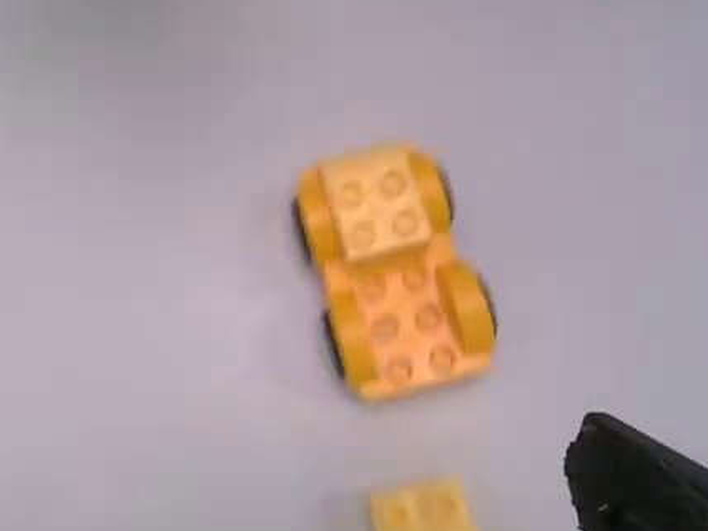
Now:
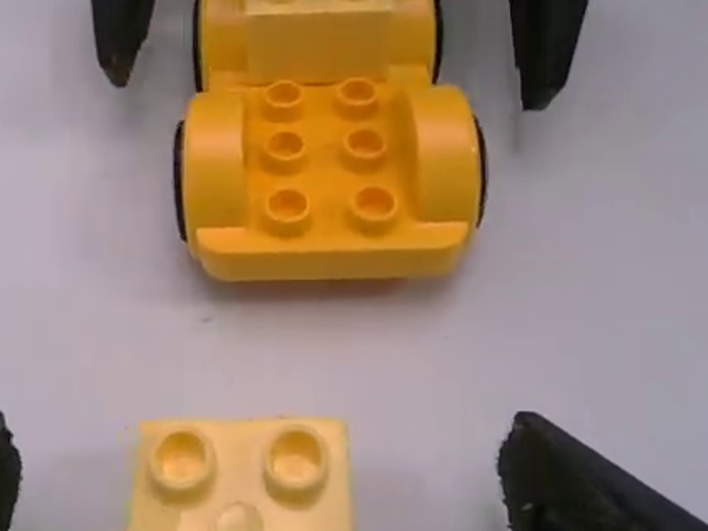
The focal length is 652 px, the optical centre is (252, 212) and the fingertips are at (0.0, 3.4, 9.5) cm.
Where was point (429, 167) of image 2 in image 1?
[465, 325]
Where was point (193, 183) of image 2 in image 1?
[350, 359]
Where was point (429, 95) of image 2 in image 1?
[458, 280]
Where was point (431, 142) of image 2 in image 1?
[464, 311]
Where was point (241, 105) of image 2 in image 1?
[355, 297]
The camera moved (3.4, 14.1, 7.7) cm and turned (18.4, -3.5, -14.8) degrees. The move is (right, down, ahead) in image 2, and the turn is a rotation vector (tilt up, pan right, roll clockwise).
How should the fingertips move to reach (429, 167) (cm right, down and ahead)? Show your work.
Match in image 1: (465, 325)
Lens distortion: small
Corrected for the turn = (465, 325) rotated by (-18.4, 3.5, 14.8) degrees = (470, 634)
Parallax in y = 634 − 167 = 467 px
Pixels from centre = 634 − 212 = 422 px
Depth = (focal length × move down − pixels from centre × move ahead) ÷ parallax = (652 × 14.1 − 422 × 7.7) ÷ 467 = (9193.2 − 3249.4) ÷ 467 = 5943.8 ÷ 467 = 12.7 cm
Right of the camera = (x − centre x) × depth ÷ focal length = (429 − 252) × 12.7 ÷ 652 = 3.4 cm
Down from the camera = (y − centre y) × depth ÷ focal length = (167 − 212) × 12.7 ÷ 652 = -0.9 cm
From the fingertips = (right, down, depth) − fingertips = (3.4, -0.9, 12.7) − (0.0, 3.4, 9.5) = (3.4, -4.3, 3.2) cm
Would closing now pinch that exact spot? no
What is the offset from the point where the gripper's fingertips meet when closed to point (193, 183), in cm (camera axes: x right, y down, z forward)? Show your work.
Match in image 1: (350, 359)
Lens distortion: small
Corrected for the turn = (350, 359) rotated by (-18.4, 3.5, 14.8) degrees = (331, 637)
Parallax in y = 637 − 183 = 454 px
Pixels from centre = 637 − 212 = 425 px
Depth = (focal length × move down − pixels from centre × move ahead) ÷ parallax = (652 × 14.1 − 425 × 7.7) ÷ 454 = (9193.2 − 3272.5) ÷ 454 = 5920.7 ÷ 454 = 13.0 cm
Right of the camera = (x − centre x) × depth ÷ focal length = (193 − 252) × 13.0 ÷ 652 = -1.2 cm
Down from the camera = (y − centre y) × depth ÷ focal length = (183 − 212) × 13.0 ÷ 652 = -0.6 cm
From the fingertips = (right, down, depth) − fingertips = (-1.2, -0.6, 13.0) − (0.0, 3.4, 9.5) = (-1.2, -4.0, 3.5) cm
Would closing now pinch that exact spot? no
